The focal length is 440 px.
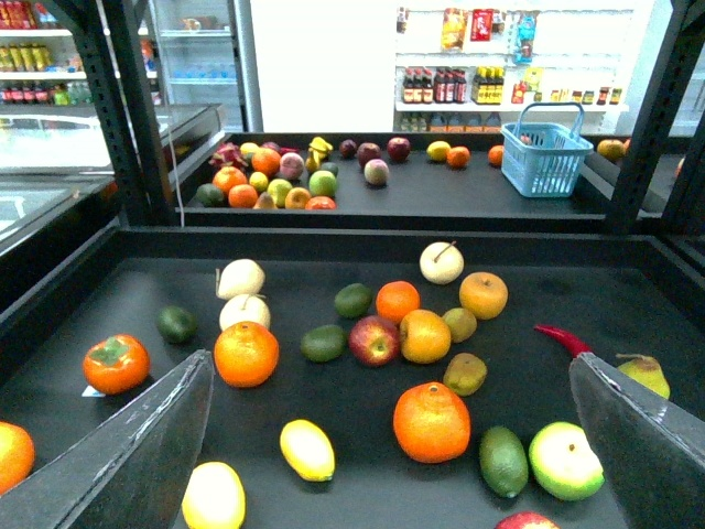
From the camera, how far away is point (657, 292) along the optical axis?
2.851 feet

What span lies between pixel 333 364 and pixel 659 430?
0.657 metres

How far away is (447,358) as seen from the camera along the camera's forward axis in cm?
71.9

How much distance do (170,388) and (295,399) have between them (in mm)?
596

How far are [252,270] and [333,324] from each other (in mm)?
196

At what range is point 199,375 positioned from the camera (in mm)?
93

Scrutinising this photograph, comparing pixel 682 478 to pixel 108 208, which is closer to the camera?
pixel 682 478

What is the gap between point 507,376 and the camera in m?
0.684

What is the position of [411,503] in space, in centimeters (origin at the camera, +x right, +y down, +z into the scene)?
(6.9, 27.7, 51.7)

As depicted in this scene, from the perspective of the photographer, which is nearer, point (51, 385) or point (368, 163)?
point (51, 385)

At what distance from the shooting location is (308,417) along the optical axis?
62.6 cm

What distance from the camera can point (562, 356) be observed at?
0.721m

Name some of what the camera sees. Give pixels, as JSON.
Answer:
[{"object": "dark shelf", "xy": [594, 276]}]

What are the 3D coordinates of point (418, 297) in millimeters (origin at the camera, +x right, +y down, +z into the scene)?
(118, 49, 798)

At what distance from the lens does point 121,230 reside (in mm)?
1011

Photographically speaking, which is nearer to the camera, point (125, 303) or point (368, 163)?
point (125, 303)

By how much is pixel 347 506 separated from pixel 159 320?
46.2cm

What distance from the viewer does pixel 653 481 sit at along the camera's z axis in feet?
0.251
